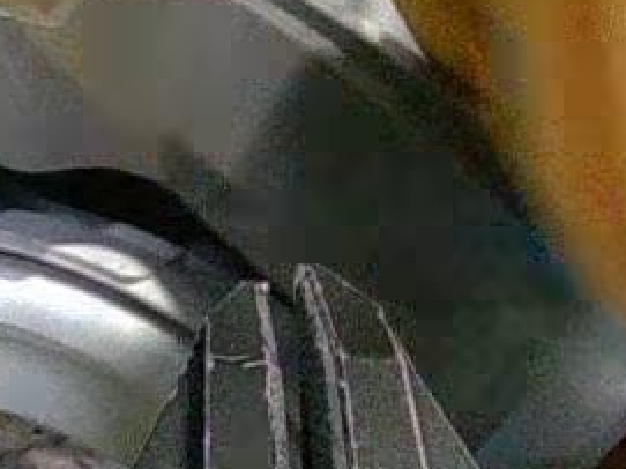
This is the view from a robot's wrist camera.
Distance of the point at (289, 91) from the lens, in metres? 0.344 metres
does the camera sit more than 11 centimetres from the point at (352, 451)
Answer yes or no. no
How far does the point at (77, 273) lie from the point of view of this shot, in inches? 16.6 inches
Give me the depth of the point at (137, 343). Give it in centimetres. 42.4 centimetres
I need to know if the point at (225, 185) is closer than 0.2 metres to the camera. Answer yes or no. no
